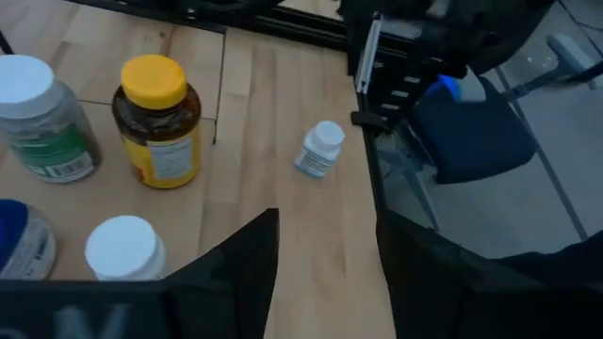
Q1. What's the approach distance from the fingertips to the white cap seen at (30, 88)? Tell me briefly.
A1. About 134 mm.

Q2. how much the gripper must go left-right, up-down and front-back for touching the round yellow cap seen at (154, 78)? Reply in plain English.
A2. 126 mm left, 44 mm up and 148 mm forward, relative to the hand.

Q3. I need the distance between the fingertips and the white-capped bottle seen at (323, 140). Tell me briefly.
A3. approx 276 mm

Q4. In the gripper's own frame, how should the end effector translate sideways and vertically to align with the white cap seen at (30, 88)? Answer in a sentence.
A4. Aligning the claw with the white cap seen at (30, 88) in the gripper's own frame takes 212 mm left and 38 mm up.

